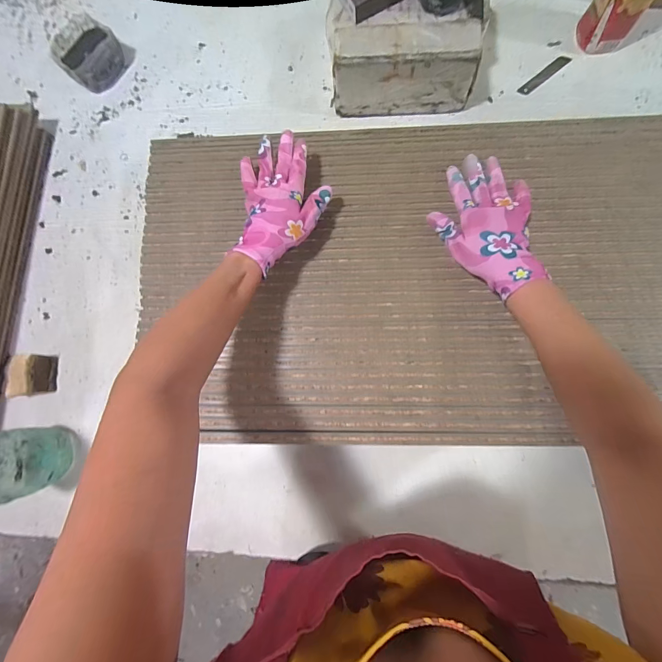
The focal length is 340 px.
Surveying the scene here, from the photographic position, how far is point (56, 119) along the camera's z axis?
59.3 cm

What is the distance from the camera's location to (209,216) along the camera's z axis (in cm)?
48.2

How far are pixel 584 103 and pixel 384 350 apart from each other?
0.524 meters

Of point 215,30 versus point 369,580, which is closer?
point 369,580

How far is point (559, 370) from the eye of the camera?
34.4 centimetres

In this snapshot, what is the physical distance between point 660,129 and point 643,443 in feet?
1.459

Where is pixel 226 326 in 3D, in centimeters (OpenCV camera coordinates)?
(-10.9, -0.5, 34.8)

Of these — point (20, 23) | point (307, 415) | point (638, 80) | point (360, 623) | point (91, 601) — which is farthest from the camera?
point (20, 23)

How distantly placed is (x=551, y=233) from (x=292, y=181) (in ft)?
1.135

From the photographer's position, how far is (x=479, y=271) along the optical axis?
0.404m

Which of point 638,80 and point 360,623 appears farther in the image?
point 638,80

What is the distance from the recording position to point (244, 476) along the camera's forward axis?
1.625 feet

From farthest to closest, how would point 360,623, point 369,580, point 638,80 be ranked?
point 638,80 > point 369,580 > point 360,623

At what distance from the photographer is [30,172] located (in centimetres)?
56.2

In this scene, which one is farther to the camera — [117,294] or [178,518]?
[117,294]

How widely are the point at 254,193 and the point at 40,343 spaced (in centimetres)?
44.2

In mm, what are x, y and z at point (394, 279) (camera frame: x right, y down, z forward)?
(85, -70, 451)

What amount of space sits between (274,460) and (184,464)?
0.854 ft

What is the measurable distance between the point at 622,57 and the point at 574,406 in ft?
1.987

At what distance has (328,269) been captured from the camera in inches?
18.04

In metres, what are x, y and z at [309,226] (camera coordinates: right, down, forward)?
(-0.026, -0.129, 0.414)

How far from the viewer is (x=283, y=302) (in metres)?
0.456

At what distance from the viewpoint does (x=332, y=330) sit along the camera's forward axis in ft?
1.468
